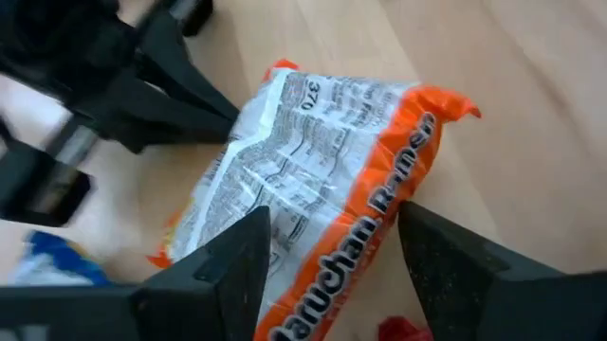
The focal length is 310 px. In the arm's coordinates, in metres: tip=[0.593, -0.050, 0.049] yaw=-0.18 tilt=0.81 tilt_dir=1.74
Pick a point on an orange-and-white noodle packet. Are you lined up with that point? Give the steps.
Orange-and-white noodle packet: pixel (303, 198)
Spot straight below the gripper: (333, 223)
Gap right in the image ≈ -0.012 m
Gap up in the image ≈ 0.011 m
Image right, in the arm's axes = (cos(yaw), sin(yaw)) = (cos(-0.18), sin(-0.18)) = (0.984, -0.179)
Image up, in the arm's axes = (-sin(yaw), cos(yaw)) = (0.179, 0.984)
Move = gap right * image right + gap up * image up = -0.012 * (0.984, -0.179) + 0.011 * (0.179, 0.984) = (-0.010, 0.013) m
Target = tip + move = (0.593, -0.050) + (-0.010, 0.013) = (0.583, -0.037) m
Distance to move = sqrt((-0.010)^2 + 0.013^2) = 0.016 m
Lined up (within 0.02 m)? 0.016 < 0.02, so yes
